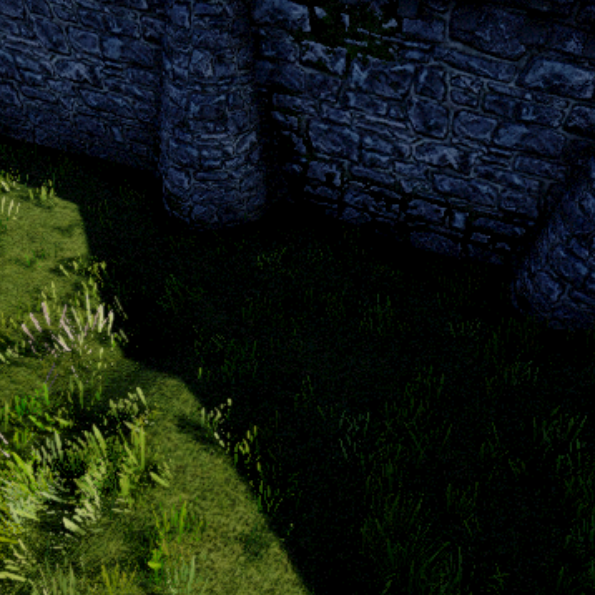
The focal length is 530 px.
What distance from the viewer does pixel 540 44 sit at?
24.7 ft

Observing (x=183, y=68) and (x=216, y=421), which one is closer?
(x=216, y=421)

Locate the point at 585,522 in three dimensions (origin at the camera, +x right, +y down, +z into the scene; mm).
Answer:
(3602, 2743, 6555)

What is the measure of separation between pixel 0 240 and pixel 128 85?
409 centimetres

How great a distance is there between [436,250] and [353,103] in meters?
3.90

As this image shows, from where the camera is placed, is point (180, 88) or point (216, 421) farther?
point (180, 88)

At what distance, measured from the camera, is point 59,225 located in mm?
11881

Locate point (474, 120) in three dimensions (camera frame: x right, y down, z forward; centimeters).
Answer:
(324, -325, 899)

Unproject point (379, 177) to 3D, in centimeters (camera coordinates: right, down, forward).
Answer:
(178, -260, 1087)

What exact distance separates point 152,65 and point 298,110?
3.32 m

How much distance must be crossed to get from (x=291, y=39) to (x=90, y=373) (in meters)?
6.62

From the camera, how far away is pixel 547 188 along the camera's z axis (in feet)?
30.8

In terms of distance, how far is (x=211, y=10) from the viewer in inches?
356

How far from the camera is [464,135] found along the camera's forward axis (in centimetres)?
930

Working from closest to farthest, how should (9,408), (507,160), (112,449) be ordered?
(112,449) → (9,408) → (507,160)

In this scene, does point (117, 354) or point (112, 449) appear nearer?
point (112, 449)

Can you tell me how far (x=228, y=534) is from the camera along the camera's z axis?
6.64 m

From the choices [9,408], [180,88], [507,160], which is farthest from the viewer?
[180,88]

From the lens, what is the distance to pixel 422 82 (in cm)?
887

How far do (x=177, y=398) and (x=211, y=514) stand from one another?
6.19ft

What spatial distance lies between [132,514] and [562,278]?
24.1 ft

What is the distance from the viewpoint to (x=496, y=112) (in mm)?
8690

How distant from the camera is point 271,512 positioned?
686cm
